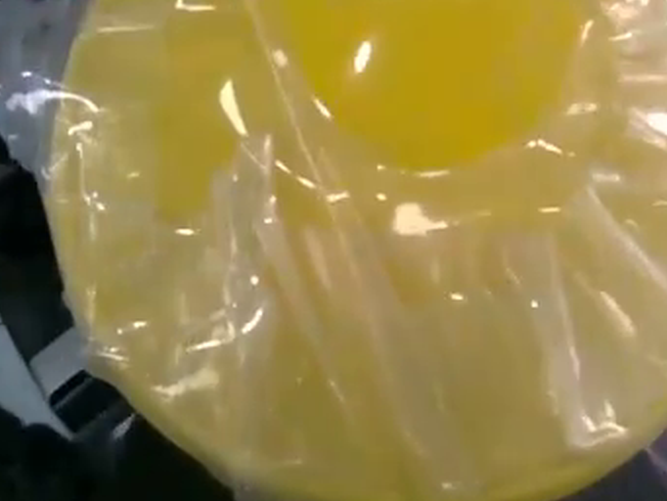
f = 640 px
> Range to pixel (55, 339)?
22.9 inches
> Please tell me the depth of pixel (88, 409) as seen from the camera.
21.4 inches
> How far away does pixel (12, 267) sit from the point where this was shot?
24.5 inches
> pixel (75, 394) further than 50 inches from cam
Nope
